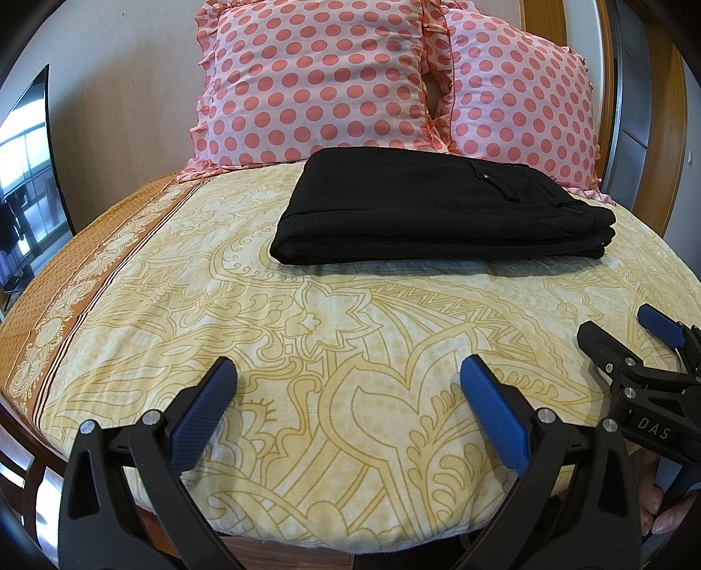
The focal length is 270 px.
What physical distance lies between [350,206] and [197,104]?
515 mm

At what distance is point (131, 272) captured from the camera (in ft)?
0.576

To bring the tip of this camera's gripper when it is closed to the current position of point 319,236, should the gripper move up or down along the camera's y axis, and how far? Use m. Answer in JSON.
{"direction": "up", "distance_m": 0.065}

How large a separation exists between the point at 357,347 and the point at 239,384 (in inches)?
2.29

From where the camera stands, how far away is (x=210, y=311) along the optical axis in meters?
0.143

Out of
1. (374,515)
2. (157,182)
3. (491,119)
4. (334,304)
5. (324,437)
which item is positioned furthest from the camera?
(157,182)

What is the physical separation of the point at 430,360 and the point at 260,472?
88mm

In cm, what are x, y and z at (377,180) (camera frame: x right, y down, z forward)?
(2.7, -10.2, 24.4)

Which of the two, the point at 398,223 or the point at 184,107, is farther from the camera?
the point at 184,107

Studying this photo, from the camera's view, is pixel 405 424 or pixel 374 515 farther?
pixel 405 424

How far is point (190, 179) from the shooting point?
15.84 inches

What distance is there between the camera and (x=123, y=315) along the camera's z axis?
0.136 metres

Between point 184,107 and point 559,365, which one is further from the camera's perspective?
point 184,107

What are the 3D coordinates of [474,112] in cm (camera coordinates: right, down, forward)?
(23.1, -32.4, 38.3)

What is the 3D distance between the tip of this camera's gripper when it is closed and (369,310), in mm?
29

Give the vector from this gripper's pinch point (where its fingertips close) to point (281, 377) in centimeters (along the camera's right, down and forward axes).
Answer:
(-3.1, 0.6, -1.8)

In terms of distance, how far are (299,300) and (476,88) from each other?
0.504m

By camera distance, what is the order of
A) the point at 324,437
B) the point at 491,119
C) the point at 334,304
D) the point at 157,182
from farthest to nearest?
the point at 157,182, the point at 491,119, the point at 334,304, the point at 324,437

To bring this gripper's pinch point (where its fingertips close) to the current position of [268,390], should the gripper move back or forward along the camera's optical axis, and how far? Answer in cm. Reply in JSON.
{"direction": "back", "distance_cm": 2.4}

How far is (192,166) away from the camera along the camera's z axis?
44.7 cm

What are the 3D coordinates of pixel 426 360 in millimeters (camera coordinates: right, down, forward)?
(35, 34, 118)

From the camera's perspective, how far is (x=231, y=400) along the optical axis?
0.101m

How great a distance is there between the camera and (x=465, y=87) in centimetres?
37.5

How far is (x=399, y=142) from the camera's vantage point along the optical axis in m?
0.402

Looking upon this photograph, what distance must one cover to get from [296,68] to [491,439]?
1.696 ft

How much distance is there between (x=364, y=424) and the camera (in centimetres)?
9.6

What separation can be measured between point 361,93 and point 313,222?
347mm
